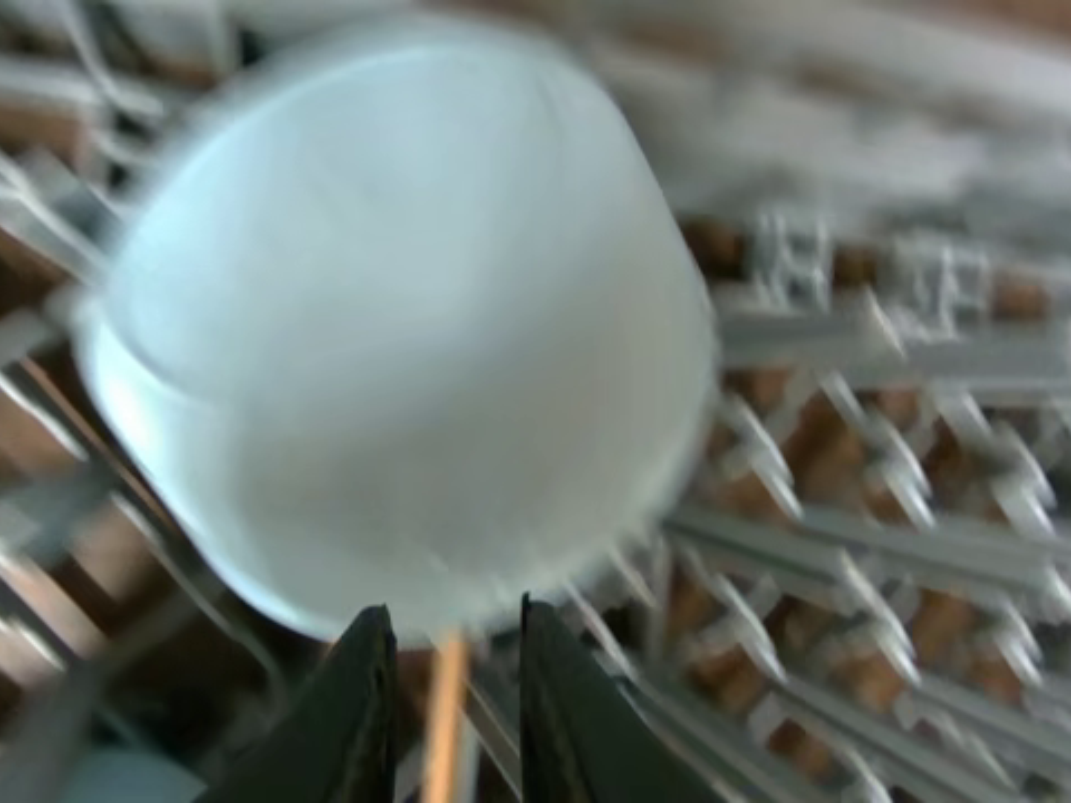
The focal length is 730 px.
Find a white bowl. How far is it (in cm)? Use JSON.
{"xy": [402, 335], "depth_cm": 11.7}
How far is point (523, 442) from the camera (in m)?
0.122
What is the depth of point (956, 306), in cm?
24.4
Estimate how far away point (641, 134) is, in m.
0.183
